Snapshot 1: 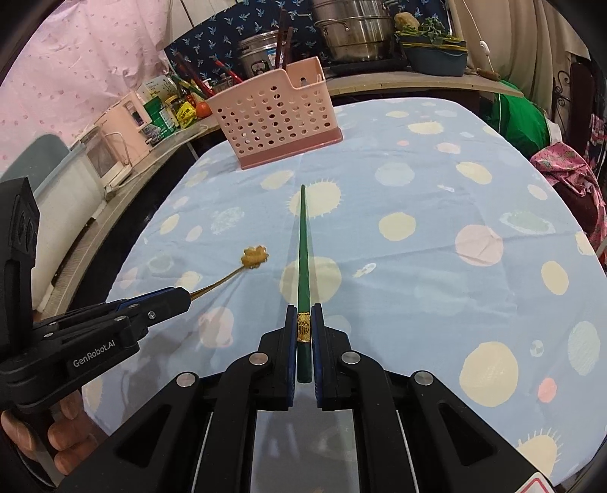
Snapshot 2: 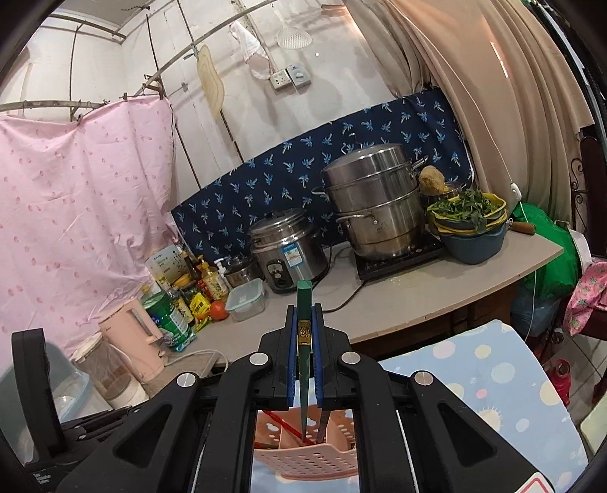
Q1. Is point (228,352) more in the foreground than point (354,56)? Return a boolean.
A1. true

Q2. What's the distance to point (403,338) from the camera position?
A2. Close to 571 mm.

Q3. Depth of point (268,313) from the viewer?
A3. The depth is 762 mm.

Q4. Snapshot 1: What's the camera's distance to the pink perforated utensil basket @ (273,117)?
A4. The depth is 314 mm.

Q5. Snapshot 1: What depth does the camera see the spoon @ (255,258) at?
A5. It's 229 mm away.

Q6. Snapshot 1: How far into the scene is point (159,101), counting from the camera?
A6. About 631 mm.

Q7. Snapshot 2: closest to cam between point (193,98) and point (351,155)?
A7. Point (351,155) is closer.

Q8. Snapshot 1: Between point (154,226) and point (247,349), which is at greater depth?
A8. Farther: point (154,226)

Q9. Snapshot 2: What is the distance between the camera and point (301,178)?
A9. 960 mm or so.

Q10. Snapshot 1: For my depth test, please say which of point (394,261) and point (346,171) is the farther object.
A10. It would be point (346,171).

